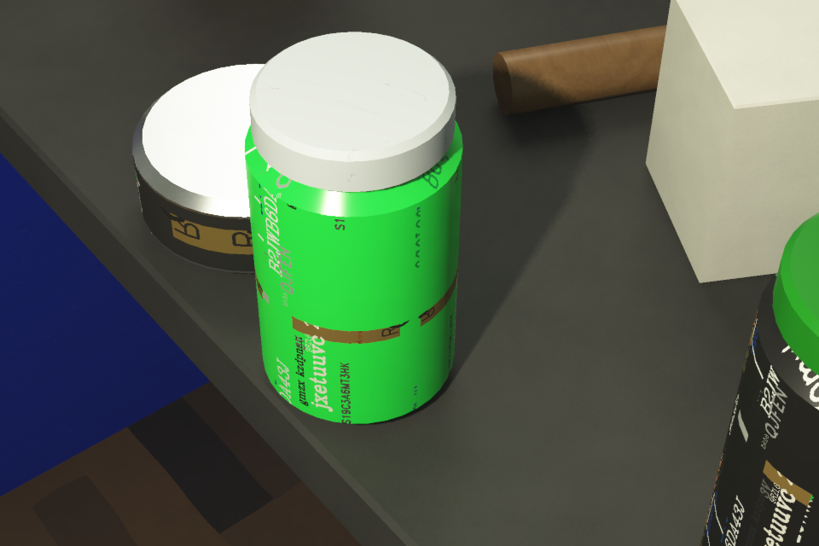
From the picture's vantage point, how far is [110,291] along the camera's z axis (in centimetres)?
126.7

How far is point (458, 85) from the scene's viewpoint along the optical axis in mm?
620

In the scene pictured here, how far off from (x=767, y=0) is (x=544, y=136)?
109 mm

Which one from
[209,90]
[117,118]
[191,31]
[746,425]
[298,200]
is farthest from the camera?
[191,31]

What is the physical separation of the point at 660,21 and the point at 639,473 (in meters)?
0.247

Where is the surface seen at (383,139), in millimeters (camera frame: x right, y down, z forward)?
(-7, -37, 415)

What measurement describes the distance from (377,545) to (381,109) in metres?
0.144

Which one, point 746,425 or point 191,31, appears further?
point 191,31

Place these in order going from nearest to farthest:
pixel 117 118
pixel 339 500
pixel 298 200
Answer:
pixel 298 200
pixel 339 500
pixel 117 118

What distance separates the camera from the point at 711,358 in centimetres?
51.4

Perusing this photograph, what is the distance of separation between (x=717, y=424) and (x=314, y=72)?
176mm

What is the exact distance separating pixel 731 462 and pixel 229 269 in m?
0.205

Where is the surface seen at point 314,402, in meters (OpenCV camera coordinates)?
(-0.030, 0.041, 0.482)

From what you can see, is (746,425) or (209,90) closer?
(746,425)

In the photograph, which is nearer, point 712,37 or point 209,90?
point 712,37

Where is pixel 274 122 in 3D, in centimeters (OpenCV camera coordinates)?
(-3.7, -4.2, 42.0)

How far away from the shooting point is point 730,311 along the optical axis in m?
0.530

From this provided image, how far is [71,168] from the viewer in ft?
1.909

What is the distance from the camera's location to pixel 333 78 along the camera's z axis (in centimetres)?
43.4

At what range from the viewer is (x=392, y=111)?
0.423 meters

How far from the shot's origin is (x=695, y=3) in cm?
52.4

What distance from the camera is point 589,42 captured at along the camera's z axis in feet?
1.967

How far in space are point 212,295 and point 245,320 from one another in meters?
0.017
